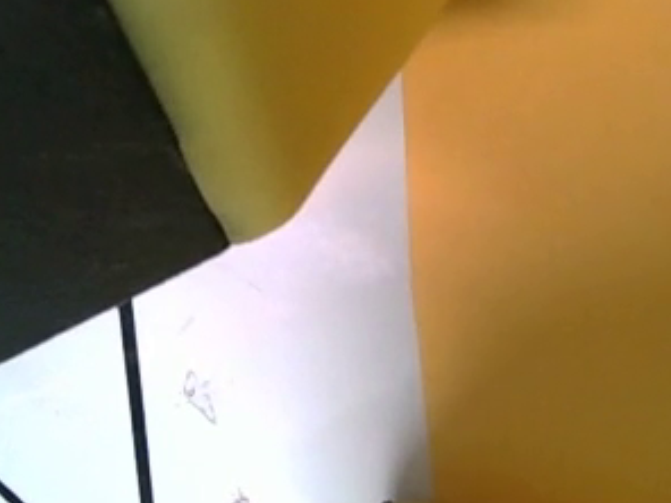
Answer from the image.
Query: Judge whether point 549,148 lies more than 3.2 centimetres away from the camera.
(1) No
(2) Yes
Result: 2
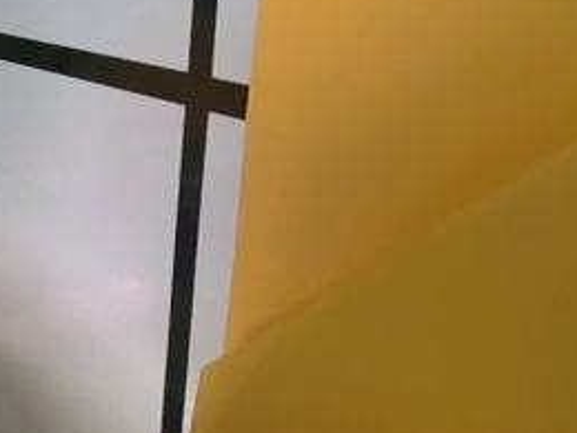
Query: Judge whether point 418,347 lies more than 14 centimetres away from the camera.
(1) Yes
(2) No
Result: 2
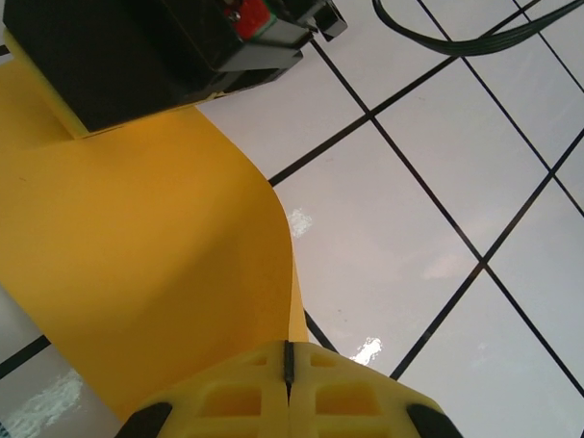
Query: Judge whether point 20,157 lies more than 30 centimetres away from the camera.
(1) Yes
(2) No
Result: 2
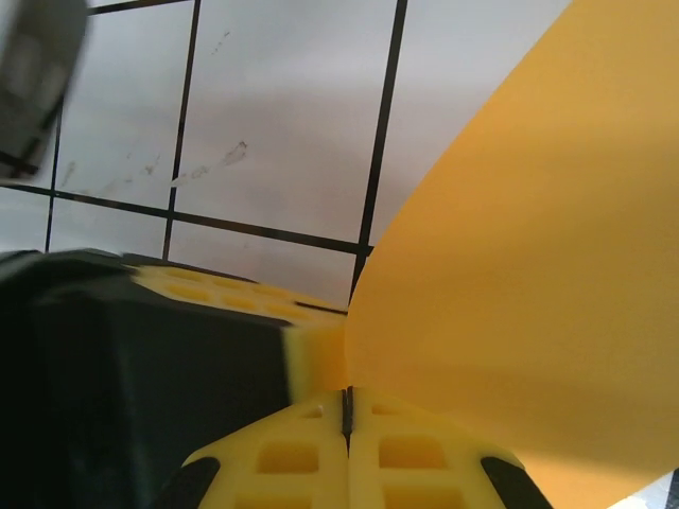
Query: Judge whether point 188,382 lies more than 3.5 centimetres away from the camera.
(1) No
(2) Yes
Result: 2
